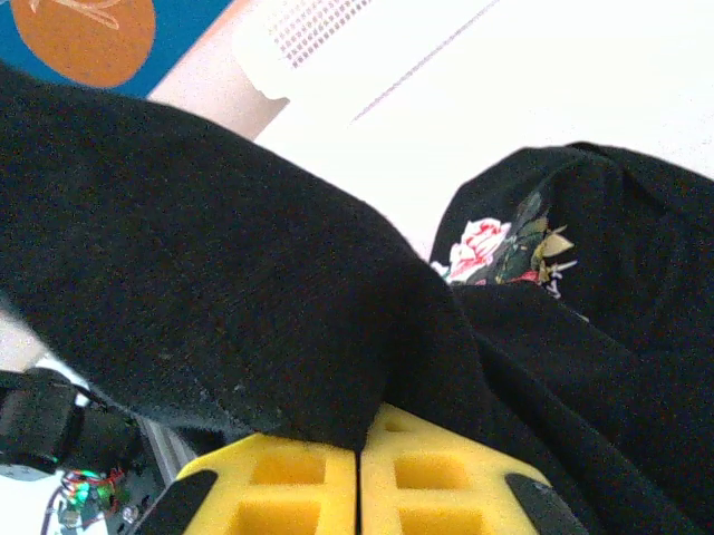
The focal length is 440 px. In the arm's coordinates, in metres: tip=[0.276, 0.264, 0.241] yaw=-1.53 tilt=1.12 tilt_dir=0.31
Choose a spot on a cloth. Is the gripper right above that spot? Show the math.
Cloth: pixel (221, 292)
Going straight down, the gripper lands at: (361, 424)
Error right in the picture ≈ -0.001 m
Error up in the picture ≈ 0.010 m
Picture right, in the arm's axes = (cos(yaw), sin(yaw)) = (cos(-1.53), sin(-1.53)) = (0.041, -0.999)
Picture up, in the arm's axes = (-sin(yaw), cos(yaw)) = (0.999, 0.041)
Move = error right × picture right + error up × picture up = -0.001 × (0.041, -0.999) + 0.010 × (0.999, 0.041) = (0.010, 0.001) m
Target = tip + move = (0.276, 0.264) + (0.010, 0.001) = (0.286, 0.265) m
Distance to move = √(0.010² + 0.001²) = 0.010 m
Lined up (within 0.02 m)? 0.010 < 0.02, so yes
